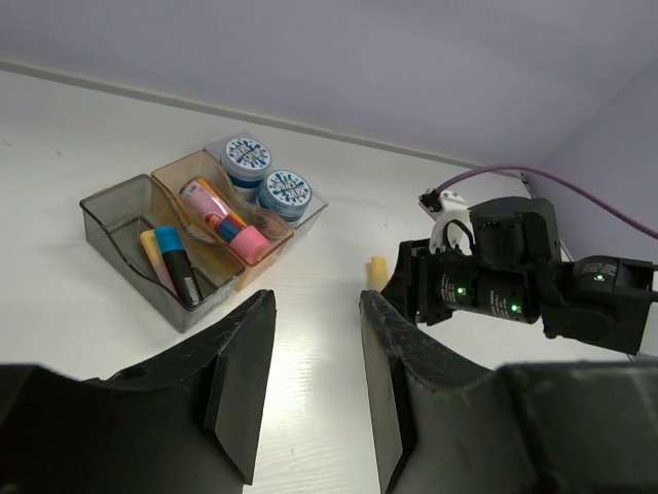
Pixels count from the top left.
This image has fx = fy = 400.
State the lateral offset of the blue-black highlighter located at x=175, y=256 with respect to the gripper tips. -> Left by 6.4 inches
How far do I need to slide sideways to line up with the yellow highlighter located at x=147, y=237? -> Left by 7.9 inches
